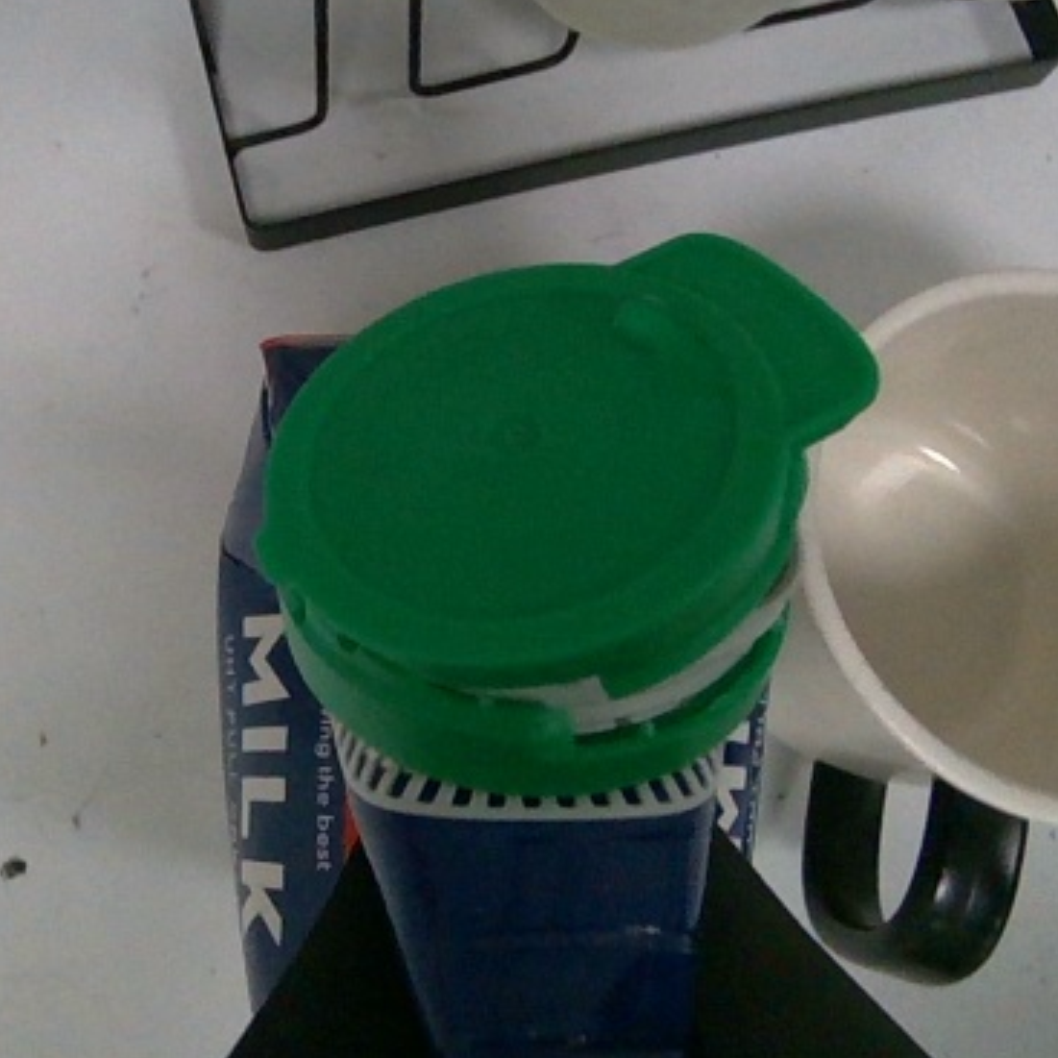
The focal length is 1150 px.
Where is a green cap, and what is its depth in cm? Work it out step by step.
Pixel: (540, 479)
Endpoints: (295, 401), (773, 580)
Span in the image = √((773 - 295)² + (580 - 401)²) = 510 px
Physical span ≈ 2.9 cm
Distance = focal length · physical span / span in the image = 1150 · 2.9 / 510 = 6.5 cm
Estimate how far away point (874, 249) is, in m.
0.301
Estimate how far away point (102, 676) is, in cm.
26.6
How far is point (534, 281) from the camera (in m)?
0.071
